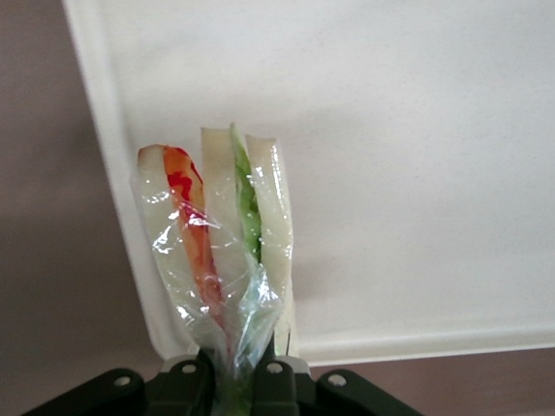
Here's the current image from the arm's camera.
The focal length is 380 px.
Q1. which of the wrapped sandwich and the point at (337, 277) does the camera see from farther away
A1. the point at (337, 277)

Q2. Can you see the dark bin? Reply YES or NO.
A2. NO

